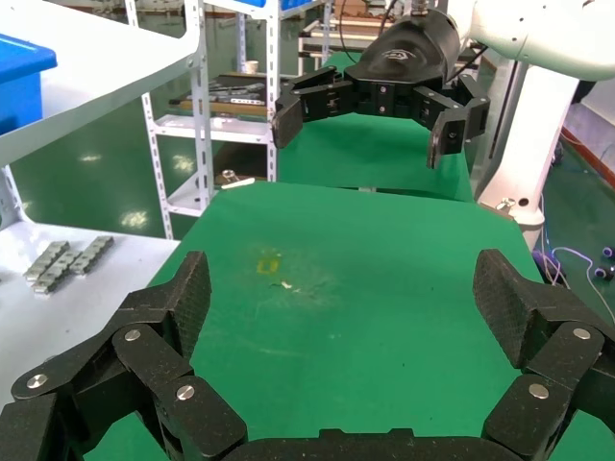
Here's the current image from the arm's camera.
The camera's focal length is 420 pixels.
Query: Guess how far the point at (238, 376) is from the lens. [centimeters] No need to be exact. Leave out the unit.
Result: 48
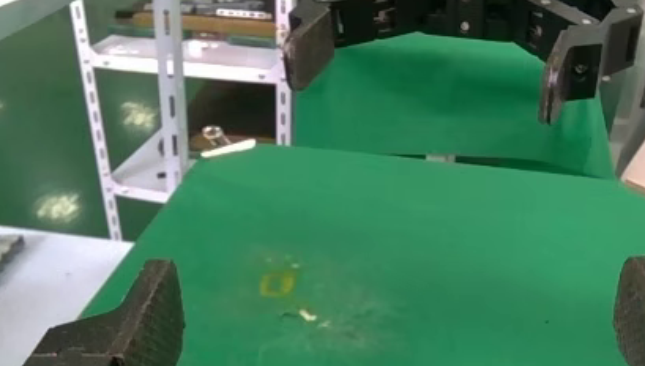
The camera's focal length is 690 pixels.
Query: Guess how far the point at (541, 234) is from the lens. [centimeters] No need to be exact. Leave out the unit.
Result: 73
